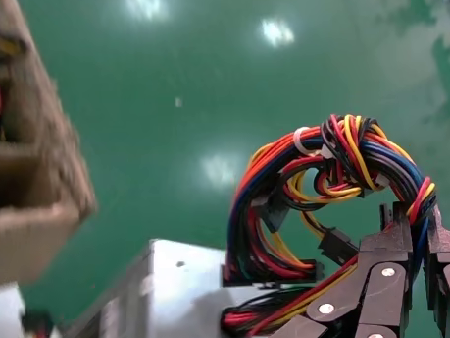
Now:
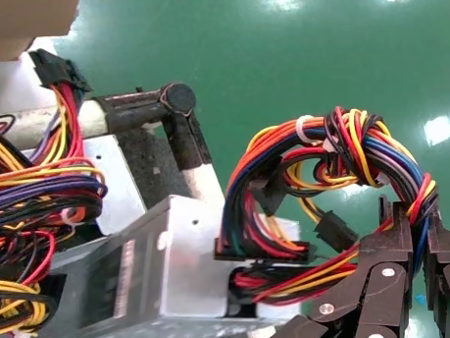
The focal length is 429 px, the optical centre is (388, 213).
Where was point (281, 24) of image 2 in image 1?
[222, 209]
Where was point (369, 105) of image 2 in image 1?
hidden
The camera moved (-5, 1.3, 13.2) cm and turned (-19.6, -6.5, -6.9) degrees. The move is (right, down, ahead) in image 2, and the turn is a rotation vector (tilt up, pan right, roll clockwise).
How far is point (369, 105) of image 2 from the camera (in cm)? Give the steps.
In image 1: hidden, so can't triangulate
Depth: about 189.0 cm
